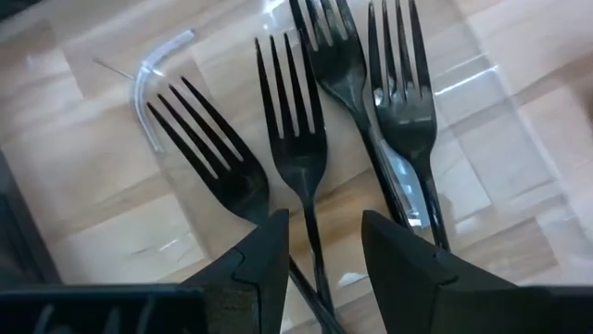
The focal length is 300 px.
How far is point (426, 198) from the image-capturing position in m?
0.125

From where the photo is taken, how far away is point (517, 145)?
12.5 centimetres

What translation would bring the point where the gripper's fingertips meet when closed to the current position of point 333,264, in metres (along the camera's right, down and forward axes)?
(0.005, 0.022, 0.020)

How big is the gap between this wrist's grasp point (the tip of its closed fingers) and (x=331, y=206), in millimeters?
21

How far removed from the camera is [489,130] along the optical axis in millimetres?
126

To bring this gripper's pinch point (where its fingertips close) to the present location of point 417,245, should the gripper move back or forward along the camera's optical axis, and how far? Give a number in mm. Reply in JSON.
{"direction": "back", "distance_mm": 34}

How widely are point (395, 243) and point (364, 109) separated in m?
0.065

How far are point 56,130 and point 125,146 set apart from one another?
0.112ft

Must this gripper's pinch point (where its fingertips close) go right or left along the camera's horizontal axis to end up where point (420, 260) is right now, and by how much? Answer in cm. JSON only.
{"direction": "right", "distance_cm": 1.7}

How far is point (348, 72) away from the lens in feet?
0.405

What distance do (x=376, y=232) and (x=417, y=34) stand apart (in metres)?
0.089

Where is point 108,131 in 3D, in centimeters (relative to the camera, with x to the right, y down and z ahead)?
(-8.7, -1.8, 13.6)

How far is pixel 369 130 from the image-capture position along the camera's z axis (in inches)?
4.93

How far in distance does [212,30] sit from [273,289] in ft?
0.373

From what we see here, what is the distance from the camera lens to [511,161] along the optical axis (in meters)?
0.125

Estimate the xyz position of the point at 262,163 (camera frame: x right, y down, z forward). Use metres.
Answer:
(-0.016, -0.003, 0.132)

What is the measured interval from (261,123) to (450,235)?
0.308 ft

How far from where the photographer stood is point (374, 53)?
0.125m

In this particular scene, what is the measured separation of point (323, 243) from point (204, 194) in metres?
0.057

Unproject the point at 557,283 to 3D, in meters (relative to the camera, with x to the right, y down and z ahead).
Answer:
(0.108, 0.047, 0.124)

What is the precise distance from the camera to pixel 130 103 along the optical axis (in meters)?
0.135

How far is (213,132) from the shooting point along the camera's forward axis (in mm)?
132
